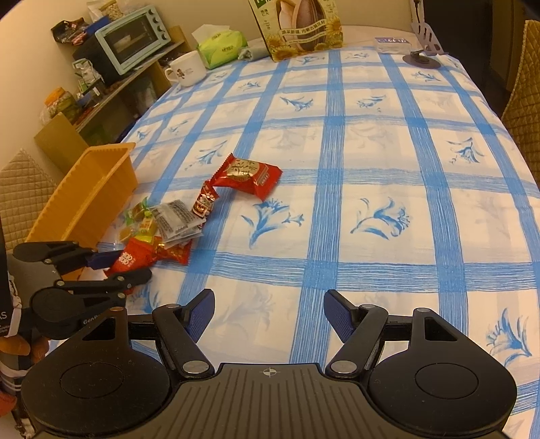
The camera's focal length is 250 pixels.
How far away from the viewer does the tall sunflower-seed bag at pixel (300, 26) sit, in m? 0.432 metres
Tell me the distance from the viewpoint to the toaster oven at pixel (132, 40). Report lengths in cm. 87.2 centimetres
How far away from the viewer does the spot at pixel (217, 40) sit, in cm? 56.6 centimetres
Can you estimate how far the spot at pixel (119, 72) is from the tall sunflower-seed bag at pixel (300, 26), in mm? 940 millimetres
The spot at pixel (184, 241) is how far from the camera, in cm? 24.8 centimetres
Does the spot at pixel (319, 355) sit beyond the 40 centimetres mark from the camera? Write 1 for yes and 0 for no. 0
